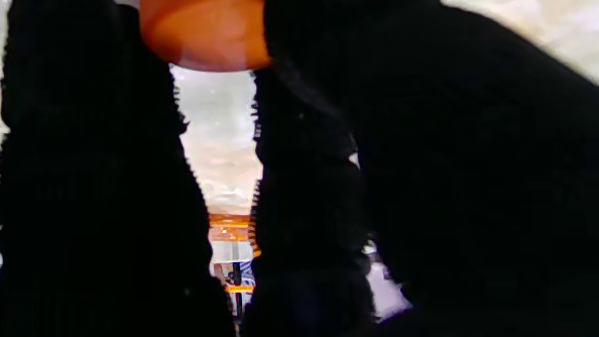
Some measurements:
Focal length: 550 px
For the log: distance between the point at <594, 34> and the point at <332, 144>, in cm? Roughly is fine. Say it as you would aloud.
seven centimetres
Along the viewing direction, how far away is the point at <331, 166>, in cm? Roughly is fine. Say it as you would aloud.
twelve centimetres
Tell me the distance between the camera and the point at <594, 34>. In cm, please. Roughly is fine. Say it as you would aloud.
fifteen centimetres
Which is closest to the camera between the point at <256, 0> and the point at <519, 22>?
the point at <256, 0>
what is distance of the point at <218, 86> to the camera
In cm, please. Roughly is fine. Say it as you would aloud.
sixteen centimetres
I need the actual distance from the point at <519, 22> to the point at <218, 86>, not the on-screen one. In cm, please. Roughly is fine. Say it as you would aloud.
seven centimetres
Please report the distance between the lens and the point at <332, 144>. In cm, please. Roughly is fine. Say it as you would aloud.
twelve centimetres
